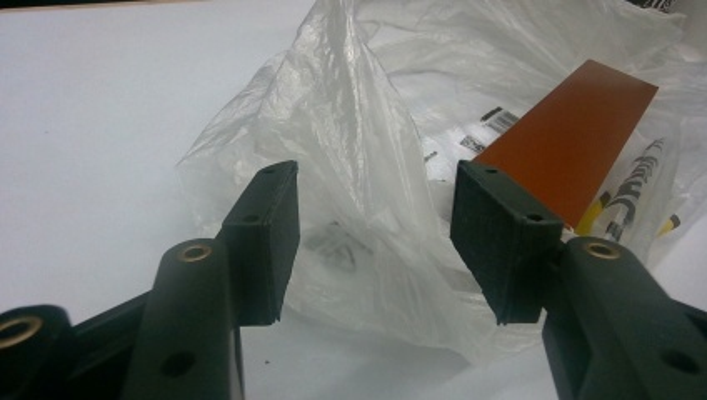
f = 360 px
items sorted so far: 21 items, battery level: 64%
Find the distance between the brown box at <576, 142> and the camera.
17.8 cm
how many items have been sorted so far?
21 items have been sorted so far.
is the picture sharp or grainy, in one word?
grainy
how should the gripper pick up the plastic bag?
pinch a raised fold, lift slowly
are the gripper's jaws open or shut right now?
open, nothing between them
